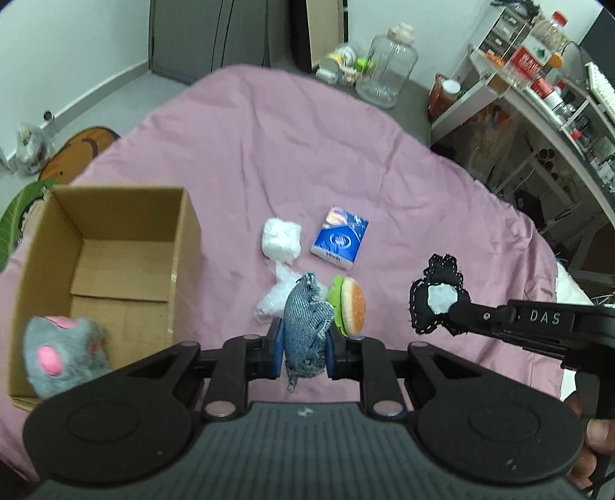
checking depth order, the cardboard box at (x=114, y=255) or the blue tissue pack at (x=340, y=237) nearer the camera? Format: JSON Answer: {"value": "cardboard box"}
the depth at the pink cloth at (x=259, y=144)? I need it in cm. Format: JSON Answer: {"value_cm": 38.7}
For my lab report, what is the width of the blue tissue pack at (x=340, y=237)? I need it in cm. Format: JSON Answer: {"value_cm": 5.0}
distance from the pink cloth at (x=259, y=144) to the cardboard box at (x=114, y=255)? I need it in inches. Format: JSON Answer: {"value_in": 9.8}
